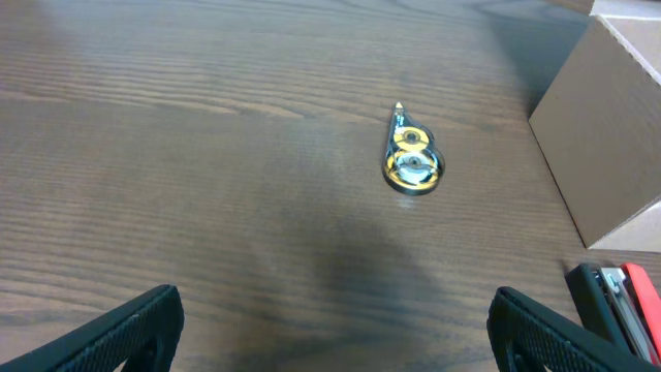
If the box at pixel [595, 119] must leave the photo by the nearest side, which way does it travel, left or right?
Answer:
right
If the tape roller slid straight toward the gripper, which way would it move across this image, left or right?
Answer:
left
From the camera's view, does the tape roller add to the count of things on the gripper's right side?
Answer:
yes
